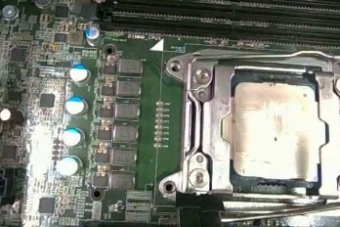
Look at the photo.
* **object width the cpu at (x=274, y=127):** 4.5 centimeters.
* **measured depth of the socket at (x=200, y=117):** 18.2 centimeters.
